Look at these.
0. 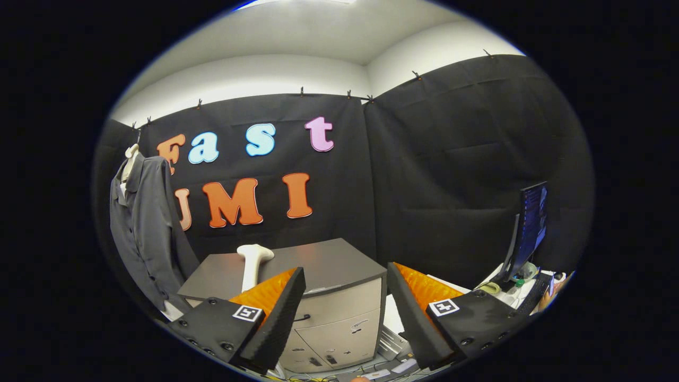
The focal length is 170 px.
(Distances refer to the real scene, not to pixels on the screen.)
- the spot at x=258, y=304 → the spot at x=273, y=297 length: 0.013 m
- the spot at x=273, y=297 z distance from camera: 0.080 m
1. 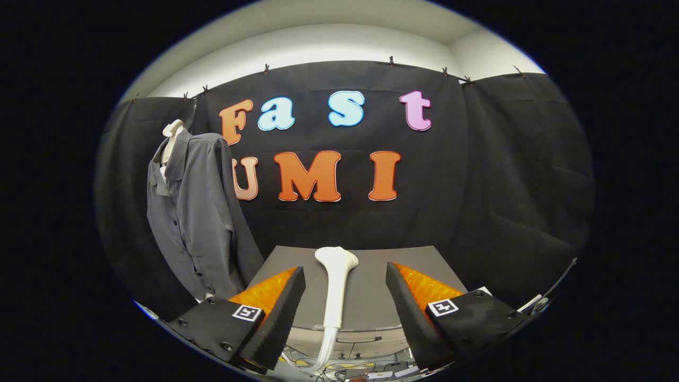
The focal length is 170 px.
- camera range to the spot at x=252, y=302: 0.068 m
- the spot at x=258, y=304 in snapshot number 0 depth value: 0.068 m
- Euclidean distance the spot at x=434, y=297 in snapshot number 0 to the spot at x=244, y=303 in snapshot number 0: 0.113 m
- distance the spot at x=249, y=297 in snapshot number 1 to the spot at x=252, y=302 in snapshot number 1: 0.006 m
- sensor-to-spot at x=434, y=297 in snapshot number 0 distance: 0.072 m
